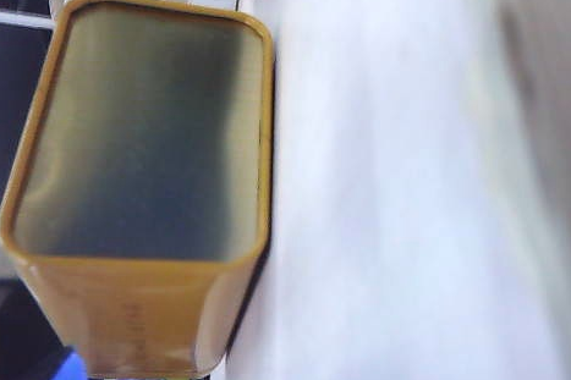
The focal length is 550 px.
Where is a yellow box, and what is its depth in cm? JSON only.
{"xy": [147, 190], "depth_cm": 13.4}
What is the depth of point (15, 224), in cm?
12.1
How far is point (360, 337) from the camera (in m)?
0.065
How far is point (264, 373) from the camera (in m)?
0.136
